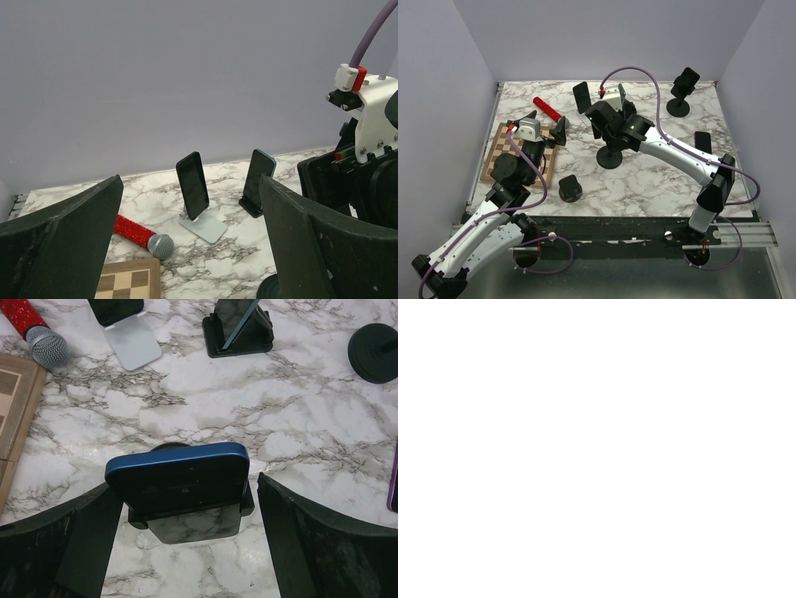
Prompt: am i left of the black stand at pixel (253,338)
Response: yes

Prompt: Project the fingertip-to-black stand at pixel (253,338) vector onto the approach axis: how long is it? Give it in centimetres.
Response: Along the gripper's pointing direction, the black stand at pixel (253,338) lies ahead of the fingertips by 32.8 cm.

Prompt: In the photo, does the chessboard at pixel (12,405) appear to the left of the hand?
Response: yes

Prompt: Does the silver stand at pixel (131,342) lie closer than 20 cm to the tips of the claw?
Response: no

Prompt: Gripper needs to go left or right to reach the red microphone at pixel (37,331)?
Response: To line up with the red microphone at pixel (37,331), the gripper must shift left.

Prompt: How far forward of the tool tip is the chessboard at pixel (12,405), along the tool axis? Give it in centimetres.
Response: To be level with the chessboard at pixel (12,405), the gripper must still advance 18.4 cm.

Prompt: How far past the fingertips, in the pointing direction, is the red microphone at pixel (37,331)? Give it in centimetres.
Response: The remaining forward travel before the fingers are even with the red microphone at pixel (37,331) is 25.7 cm.

